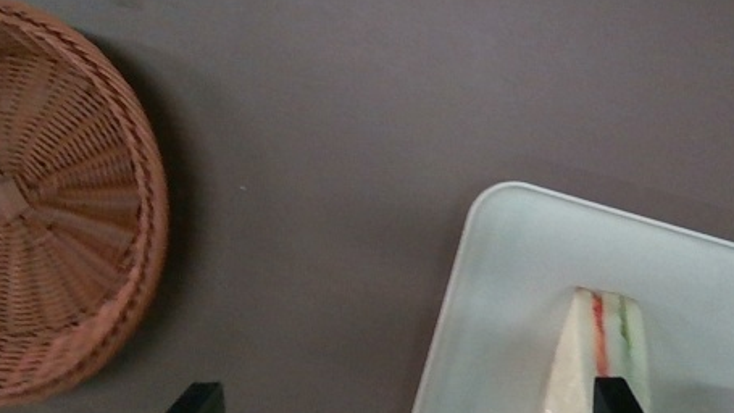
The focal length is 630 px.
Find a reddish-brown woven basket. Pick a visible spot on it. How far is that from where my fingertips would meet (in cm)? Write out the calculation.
Where the fingertips would meet: at (405, 359), depth ≈ 16.3 cm
Reddish-brown woven basket: at (47, 173), depth ≈ 47.9 cm
Ahead = object depth - fingertip depth = 47.9 - 16.3 = 31.6 cm
Right of the fingertips ≈ -29.9 cm
Down from the fingertips ≈ -4.2 cm
Straight-line distance = sqrt(ahead^2 + right^2 + down^2) = sqrt(31.6^2 + (-29.9)^2 + (-4.2)^2) = 43.7 cm
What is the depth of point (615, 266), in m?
0.452
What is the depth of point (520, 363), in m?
0.463
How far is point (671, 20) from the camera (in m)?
0.441
